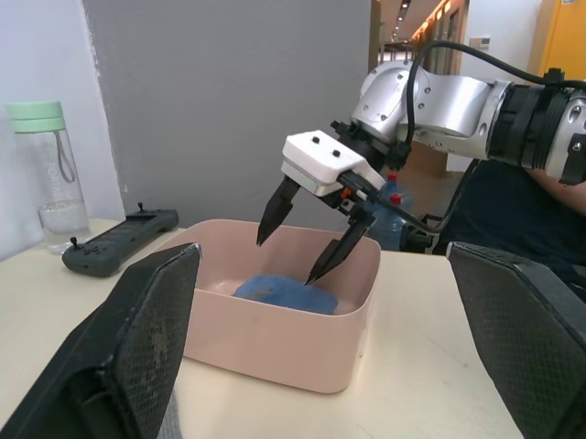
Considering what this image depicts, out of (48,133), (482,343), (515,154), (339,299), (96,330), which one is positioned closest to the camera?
(96,330)

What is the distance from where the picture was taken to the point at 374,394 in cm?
32.7

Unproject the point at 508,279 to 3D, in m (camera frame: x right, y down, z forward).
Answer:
(0.046, 0.013, 0.075)

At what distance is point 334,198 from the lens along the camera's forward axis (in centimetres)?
31.4

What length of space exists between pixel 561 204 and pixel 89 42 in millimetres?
1145

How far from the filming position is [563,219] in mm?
906

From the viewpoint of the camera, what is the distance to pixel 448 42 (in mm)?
292

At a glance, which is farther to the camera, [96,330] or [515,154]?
[515,154]

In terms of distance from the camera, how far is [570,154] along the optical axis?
0.828 ft

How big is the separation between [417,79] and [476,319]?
10.48 inches

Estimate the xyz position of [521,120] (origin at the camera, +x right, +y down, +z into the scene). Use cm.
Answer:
(17.4, -7.3, 26.8)

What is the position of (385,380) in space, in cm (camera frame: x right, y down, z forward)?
(9.1, 15.5, 34.1)

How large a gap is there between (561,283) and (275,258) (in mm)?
402

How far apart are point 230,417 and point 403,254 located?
0.368 m

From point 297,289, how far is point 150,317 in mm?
359

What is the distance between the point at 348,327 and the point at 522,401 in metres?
0.232

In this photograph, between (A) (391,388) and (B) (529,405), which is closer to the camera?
(B) (529,405)

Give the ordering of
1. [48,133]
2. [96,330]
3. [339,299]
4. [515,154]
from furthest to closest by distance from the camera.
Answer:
[48,133] → [339,299] → [515,154] → [96,330]

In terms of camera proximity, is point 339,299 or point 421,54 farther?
point 339,299

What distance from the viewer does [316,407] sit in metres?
0.315

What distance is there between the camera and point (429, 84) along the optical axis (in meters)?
0.300

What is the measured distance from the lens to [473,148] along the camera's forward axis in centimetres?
29.4

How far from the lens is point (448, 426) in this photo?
29.5 centimetres
